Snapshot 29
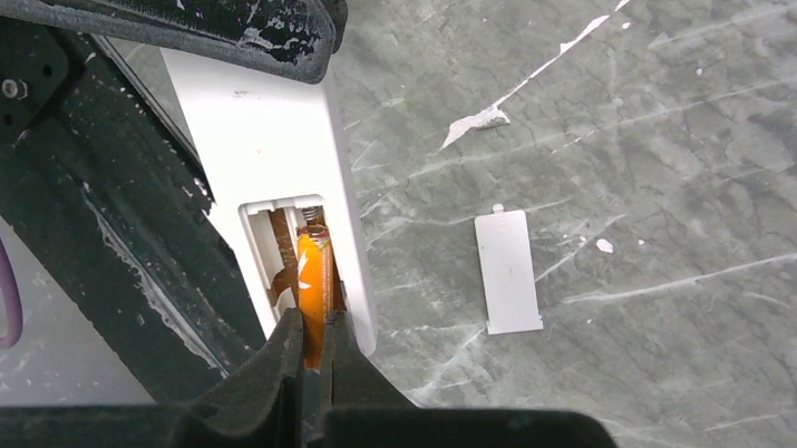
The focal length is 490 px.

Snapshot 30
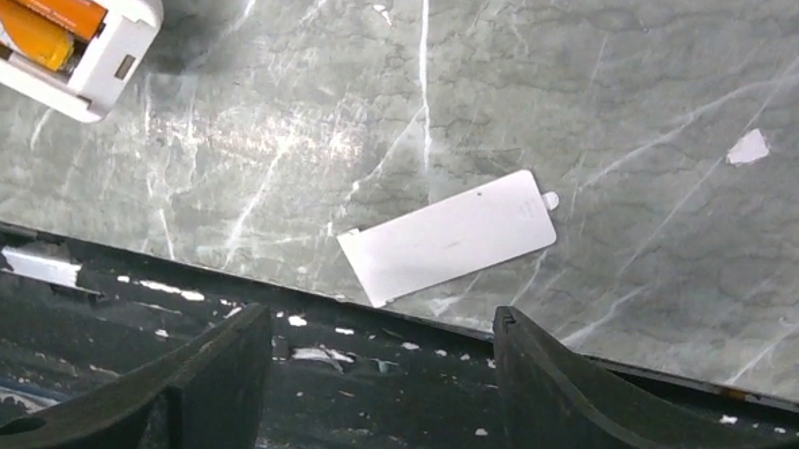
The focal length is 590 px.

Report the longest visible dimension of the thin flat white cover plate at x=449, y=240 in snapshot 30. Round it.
about 6 cm
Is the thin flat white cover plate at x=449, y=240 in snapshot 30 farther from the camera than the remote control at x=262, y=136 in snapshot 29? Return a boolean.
true
